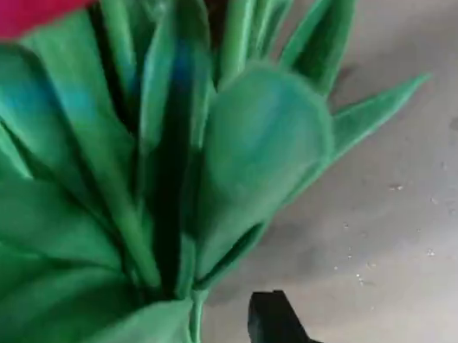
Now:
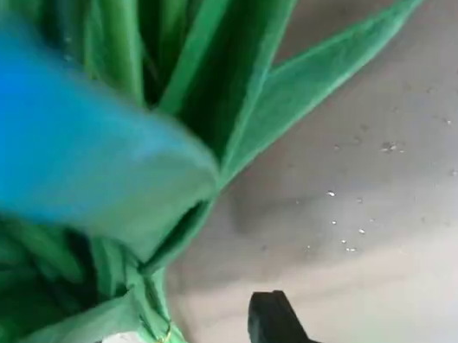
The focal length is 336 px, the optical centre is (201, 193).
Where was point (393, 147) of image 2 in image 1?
[399, 187]
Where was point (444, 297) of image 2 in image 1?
[454, 337]
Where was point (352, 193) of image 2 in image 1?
[366, 227]
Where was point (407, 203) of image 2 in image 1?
[414, 238]
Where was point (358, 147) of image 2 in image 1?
[370, 185]
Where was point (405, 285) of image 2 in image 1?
[416, 321]
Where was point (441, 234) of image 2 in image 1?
[446, 269]
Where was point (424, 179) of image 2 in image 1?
[427, 216]
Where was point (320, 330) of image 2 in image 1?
out of view
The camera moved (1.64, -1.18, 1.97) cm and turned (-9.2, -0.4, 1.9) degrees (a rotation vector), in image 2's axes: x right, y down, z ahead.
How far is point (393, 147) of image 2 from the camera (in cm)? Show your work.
Same point in image 1: (399, 187)
Lens distortion: small
With the camera's turn undone = (399, 187) rotated by (9.2, 0.4, -1.9) degrees = (404, 125)
Parallax in y = 125 - 147 = -22 px
Pixels from centre = 125 - 193 = -68 px
Depth = (focal length × move down - pixels from centre × move ahead) / parallax = (336 × (-1.18) - (-68) × 1.97) / (-22) = (-396.48 - (-133.96)) / (-22) = -262.52 / (-22) = 11.9 cm
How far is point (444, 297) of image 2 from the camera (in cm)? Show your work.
Same point in image 1: (454, 337)
Lens distortion: small
With the camera's turn undone = (454, 337) rotated by (9.2, 0.4, -1.9) degrees = (448, 269)
Parallax in y = 269 - 297 = -28 px
Pixels from centre = 269 - 193 = 76 px
Depth = (focal length × move down - pixels from centre × move ahead) / parallax = (336 × (-1.18) - 76 × 1.97) / (-28) = (-396.48 - 149.72) / (-28) = -546.2 / (-28) = 19.5 cm
